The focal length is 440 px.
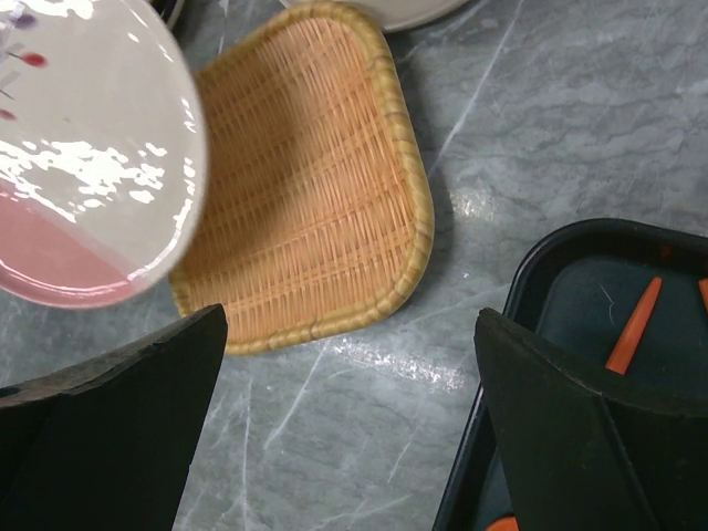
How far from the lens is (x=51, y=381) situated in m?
0.083

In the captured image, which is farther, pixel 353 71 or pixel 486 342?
pixel 353 71

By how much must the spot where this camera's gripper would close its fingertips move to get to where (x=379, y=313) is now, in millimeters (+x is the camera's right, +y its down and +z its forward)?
(15, 9, 86)

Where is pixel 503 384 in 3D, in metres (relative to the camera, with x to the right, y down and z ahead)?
(0.038, 0.032, 0.116)

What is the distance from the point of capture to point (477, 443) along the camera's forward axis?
0.702 ft

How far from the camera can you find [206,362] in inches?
5.20

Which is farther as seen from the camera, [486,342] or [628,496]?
[486,342]

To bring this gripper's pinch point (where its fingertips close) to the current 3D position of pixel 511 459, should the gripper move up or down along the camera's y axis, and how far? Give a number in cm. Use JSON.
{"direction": "down", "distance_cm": 3.2}

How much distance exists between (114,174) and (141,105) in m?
0.044

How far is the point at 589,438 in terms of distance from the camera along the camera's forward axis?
0.234 ft

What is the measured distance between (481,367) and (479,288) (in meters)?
0.101

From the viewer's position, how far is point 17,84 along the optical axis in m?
0.246

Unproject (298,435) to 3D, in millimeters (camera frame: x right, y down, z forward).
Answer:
(-43, 115, 289)

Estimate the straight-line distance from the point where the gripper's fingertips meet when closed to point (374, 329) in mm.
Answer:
116

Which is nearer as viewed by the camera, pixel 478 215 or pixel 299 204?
pixel 478 215

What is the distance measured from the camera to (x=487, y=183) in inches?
9.18

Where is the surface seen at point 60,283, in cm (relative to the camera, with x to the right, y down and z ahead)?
(-19.0, 1.3, 27.1)

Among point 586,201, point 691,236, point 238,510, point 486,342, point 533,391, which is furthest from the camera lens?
point 238,510

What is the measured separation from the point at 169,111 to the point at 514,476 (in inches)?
9.16

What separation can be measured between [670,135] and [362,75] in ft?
0.516

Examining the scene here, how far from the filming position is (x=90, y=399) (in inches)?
3.06

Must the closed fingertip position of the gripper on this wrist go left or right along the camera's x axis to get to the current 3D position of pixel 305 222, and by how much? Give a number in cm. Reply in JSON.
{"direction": "left", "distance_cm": 3.0}

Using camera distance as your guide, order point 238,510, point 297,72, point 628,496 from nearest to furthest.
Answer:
point 628,496, point 297,72, point 238,510

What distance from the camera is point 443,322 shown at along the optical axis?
0.244 meters

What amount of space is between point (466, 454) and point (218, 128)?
256 millimetres

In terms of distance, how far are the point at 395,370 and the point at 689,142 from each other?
184 millimetres

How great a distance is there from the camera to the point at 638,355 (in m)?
0.198
